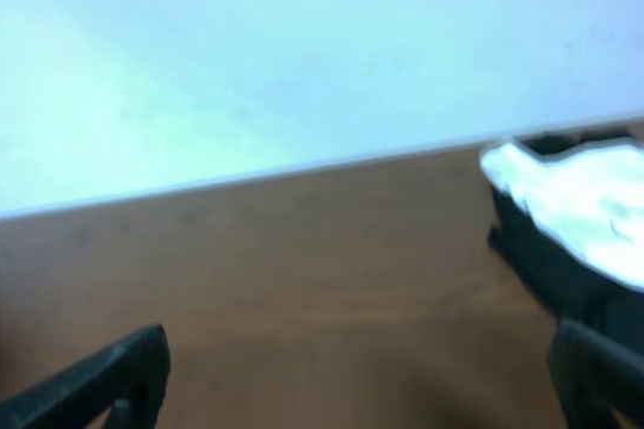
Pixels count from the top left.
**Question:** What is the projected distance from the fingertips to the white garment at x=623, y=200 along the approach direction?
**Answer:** 31.1cm

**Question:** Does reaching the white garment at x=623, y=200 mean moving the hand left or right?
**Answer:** right

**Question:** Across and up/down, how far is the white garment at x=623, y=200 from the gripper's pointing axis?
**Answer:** right by 28.6cm and down by 8.8cm

